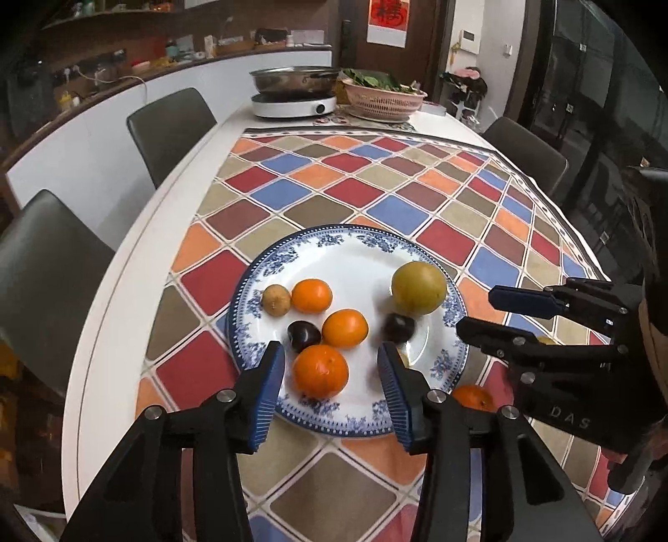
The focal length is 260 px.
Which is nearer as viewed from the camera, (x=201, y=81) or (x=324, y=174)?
(x=324, y=174)

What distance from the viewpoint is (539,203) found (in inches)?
16.52

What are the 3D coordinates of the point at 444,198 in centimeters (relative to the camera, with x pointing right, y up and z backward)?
(18.2, 13.6, -36.7)

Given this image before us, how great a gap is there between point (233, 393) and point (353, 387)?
0.412 feet

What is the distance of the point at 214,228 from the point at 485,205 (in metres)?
0.426

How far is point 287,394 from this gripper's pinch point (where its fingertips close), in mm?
71

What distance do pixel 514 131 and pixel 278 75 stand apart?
75.3 centimetres

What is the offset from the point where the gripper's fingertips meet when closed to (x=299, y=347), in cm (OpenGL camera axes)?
(-2.4, -1.3, -5.9)

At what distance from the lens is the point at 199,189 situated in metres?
0.360

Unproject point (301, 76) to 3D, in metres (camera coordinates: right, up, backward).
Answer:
(-0.073, 0.513, -0.478)

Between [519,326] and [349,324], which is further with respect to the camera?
[519,326]

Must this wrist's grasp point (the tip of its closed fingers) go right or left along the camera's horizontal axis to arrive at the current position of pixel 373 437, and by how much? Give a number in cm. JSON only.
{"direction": "right", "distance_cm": 3.0}

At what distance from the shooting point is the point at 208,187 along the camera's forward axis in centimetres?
36.3

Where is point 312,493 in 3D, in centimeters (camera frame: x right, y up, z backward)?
(-1.3, -14.9, -13.7)

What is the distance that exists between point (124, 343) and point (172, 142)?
0.659m

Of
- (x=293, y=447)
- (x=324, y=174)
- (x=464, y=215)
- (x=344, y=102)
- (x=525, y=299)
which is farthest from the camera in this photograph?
(x=344, y=102)

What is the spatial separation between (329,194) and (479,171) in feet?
1.210

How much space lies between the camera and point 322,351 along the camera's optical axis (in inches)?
6.79

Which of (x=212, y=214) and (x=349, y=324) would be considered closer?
(x=349, y=324)

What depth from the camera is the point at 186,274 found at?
0.252 m

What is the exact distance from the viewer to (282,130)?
533 mm

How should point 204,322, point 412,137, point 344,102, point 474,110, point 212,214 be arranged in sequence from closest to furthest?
point 204,322 → point 212,214 → point 412,137 → point 344,102 → point 474,110

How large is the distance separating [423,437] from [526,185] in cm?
67.9

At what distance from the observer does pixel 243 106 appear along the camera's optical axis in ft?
2.433

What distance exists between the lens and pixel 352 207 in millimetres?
333

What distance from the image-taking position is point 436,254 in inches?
11.23

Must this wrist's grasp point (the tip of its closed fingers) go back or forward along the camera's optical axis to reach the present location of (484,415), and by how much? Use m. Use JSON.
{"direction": "back", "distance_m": 0.062}
